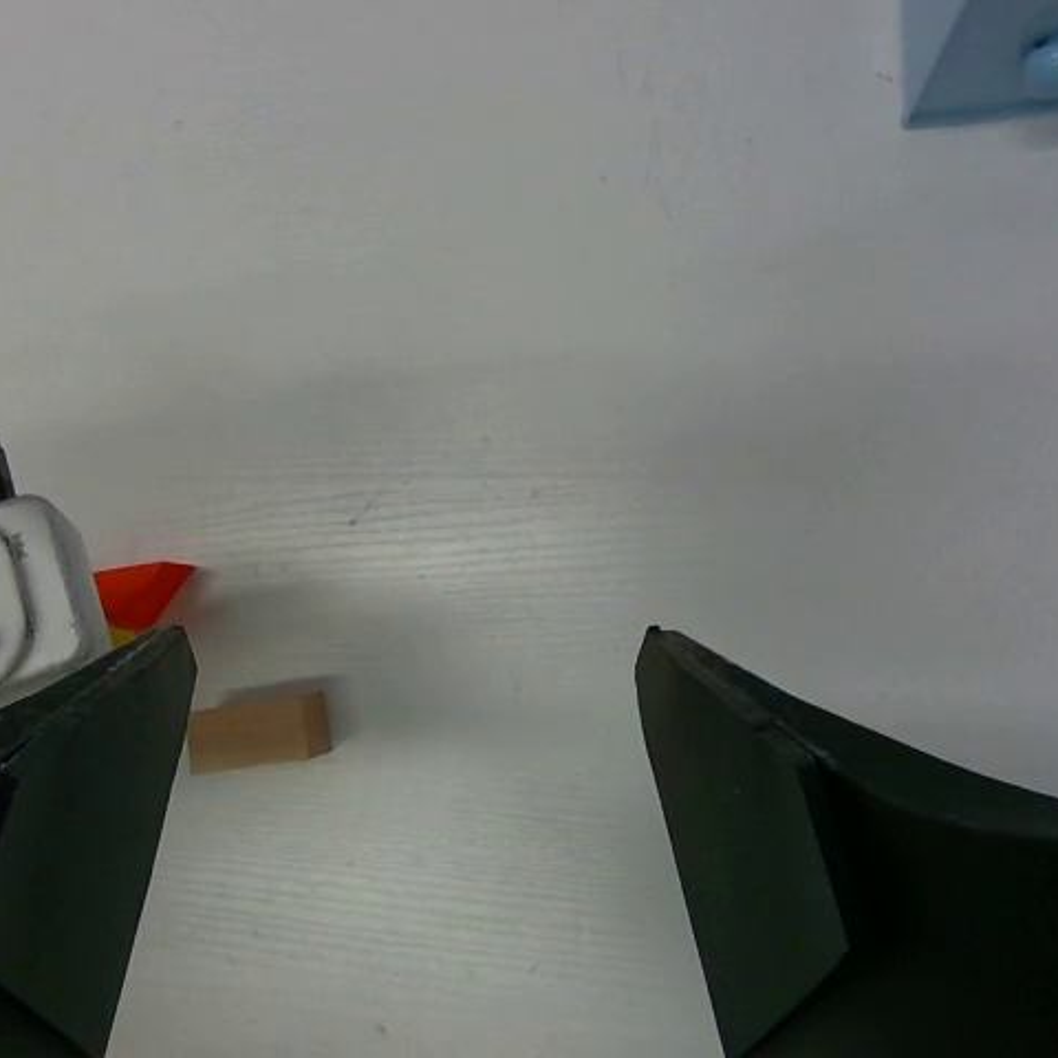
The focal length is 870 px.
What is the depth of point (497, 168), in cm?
35.9
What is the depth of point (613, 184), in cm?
34.5
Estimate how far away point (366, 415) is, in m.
0.360
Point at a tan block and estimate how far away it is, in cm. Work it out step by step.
Location: (281, 728)
Endpoints: (254, 702), (262, 763)
Size in the image = √((262 − 254)² + (763 − 702)²) = 62 px
Actual size ≈ 2.3 cm
Distance from the camera = focal length × actual size ÷ size in the image = 870 × 2.3 ÷ 62 = 32.3 cm
